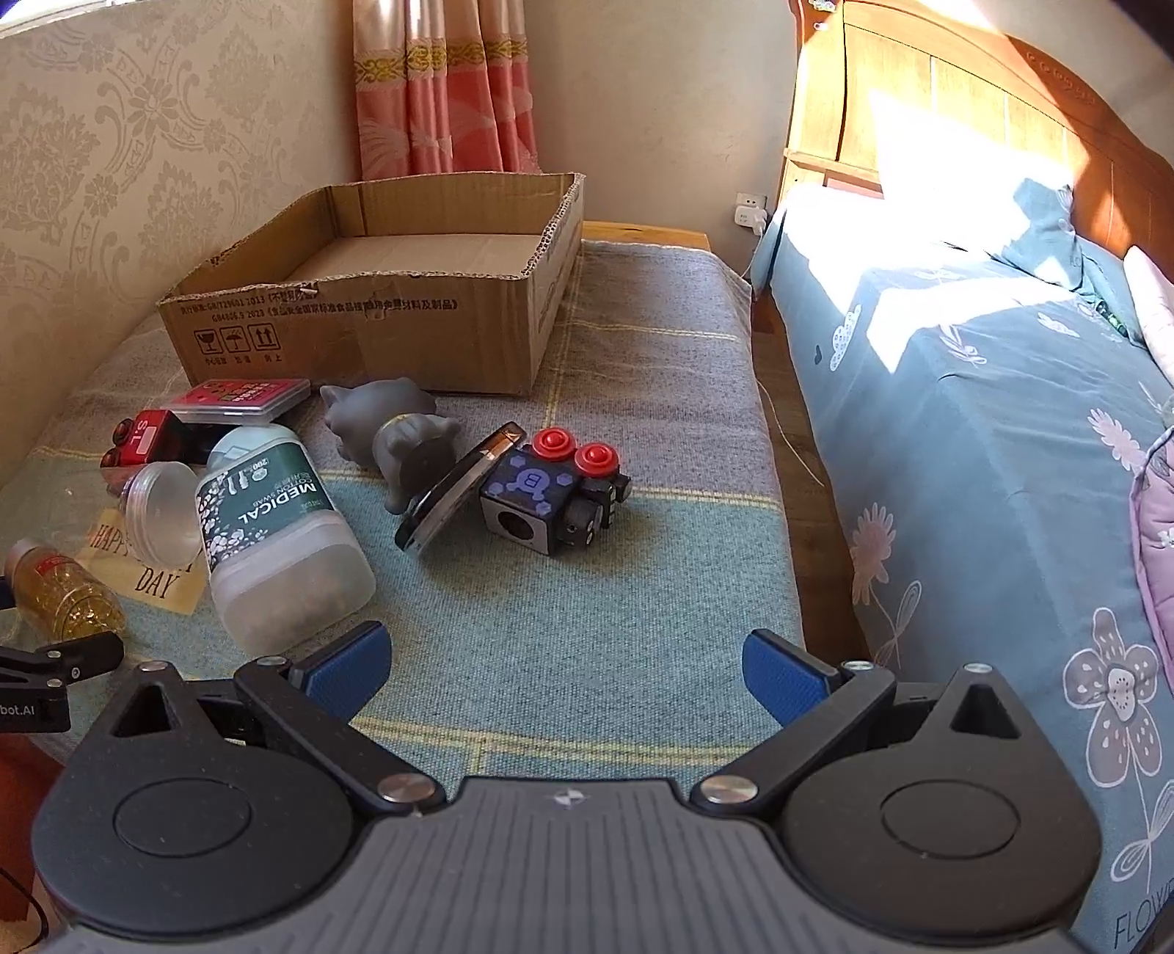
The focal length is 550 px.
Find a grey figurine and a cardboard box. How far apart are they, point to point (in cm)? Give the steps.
Grey figurine: pixel (385, 425), depth ≈ 23.8 cm
Cardboard box: pixel (434, 279), depth ≈ 25.1 cm
Difference across the image ≈ 7.8 cm
Depth difference = 25.1 - 23.8 = 1.3 cm
Distance = √(difference across the image² + depth difference²) = √(7.8² + 1.3²) = 7.9 cm
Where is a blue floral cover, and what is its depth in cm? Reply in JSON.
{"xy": [984, 419], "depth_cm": 48.6}
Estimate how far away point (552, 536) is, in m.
0.226
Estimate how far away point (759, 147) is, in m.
1.202
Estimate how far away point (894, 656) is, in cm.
57.0
